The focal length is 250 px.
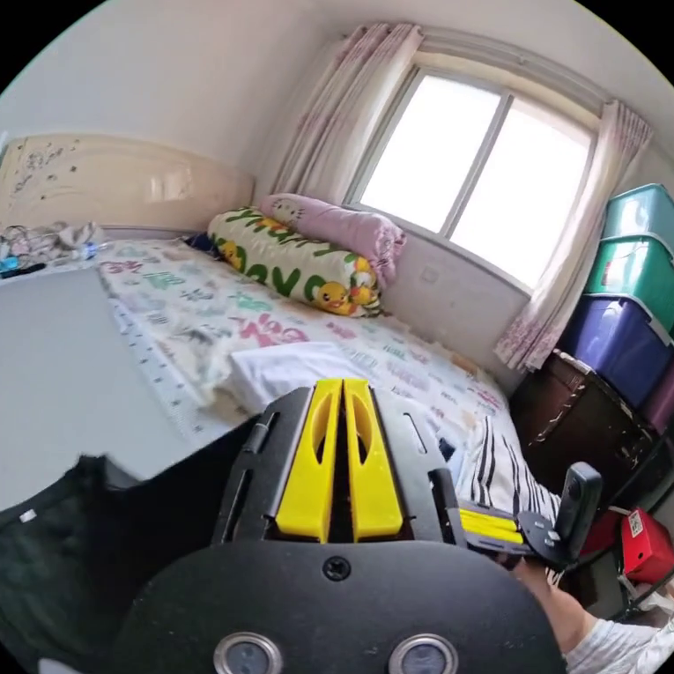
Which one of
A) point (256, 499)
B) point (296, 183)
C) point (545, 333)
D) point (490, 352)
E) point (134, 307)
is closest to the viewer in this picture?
point (256, 499)

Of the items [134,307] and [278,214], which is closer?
[134,307]

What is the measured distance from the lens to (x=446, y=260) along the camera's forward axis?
1628 mm

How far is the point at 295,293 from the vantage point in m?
1.23

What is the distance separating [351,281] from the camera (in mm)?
1247

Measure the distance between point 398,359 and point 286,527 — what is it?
1032 millimetres

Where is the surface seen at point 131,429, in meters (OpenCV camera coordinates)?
(-0.324, 0.130, 0.288)

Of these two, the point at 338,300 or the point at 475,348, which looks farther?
the point at 475,348

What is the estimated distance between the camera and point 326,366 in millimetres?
587

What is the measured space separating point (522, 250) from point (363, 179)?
1.45 m

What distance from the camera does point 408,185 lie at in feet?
6.21

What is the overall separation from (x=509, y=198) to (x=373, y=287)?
1347mm

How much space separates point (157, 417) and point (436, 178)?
2.33 metres

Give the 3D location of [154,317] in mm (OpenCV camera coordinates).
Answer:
(-530, -74, 611)

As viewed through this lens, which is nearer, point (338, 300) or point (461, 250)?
point (338, 300)

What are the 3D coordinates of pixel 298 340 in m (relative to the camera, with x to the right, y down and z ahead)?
(-0.128, 0.010, 0.814)

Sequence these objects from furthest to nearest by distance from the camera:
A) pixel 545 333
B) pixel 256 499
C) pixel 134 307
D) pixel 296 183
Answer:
pixel 296 183 > pixel 545 333 > pixel 134 307 > pixel 256 499

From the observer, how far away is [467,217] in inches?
66.47

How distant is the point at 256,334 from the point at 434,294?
1.36 metres

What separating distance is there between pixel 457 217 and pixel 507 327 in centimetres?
93.7

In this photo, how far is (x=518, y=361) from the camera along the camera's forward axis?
1.29 meters

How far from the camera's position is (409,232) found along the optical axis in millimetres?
1723

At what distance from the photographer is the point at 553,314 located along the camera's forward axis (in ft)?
3.77
